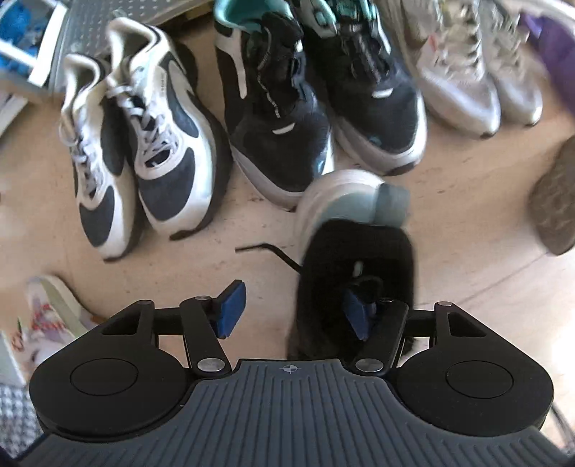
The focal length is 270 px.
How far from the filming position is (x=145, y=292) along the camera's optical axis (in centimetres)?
28.4

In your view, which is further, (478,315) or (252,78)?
(478,315)

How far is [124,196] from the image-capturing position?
0.235m

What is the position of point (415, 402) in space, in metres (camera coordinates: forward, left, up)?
(0.046, -0.028, -0.039)

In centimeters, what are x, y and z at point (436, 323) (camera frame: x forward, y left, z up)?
(7.9, -5.0, -3.3)

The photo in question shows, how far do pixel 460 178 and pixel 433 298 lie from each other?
0.443ft

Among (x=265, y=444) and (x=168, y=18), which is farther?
(x=168, y=18)

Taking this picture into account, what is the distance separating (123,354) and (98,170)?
24.6cm

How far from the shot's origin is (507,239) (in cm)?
24.6

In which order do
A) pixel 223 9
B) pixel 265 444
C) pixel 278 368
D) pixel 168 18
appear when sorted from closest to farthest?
pixel 265 444
pixel 278 368
pixel 223 9
pixel 168 18

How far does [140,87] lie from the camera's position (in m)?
0.189

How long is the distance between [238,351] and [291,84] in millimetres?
273

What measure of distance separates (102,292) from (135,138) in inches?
8.60

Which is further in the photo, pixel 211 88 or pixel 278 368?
pixel 211 88

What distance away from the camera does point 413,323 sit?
0.084m

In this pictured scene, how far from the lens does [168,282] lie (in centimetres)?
28.0

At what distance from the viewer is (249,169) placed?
0.754ft

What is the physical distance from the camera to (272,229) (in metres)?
0.269

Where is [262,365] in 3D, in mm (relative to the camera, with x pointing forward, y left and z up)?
(62, 8, -35)

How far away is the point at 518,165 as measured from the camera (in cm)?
24.3

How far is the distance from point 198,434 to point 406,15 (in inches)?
13.60

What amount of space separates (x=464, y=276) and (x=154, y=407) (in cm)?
30.5

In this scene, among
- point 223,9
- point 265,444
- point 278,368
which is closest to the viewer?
point 265,444
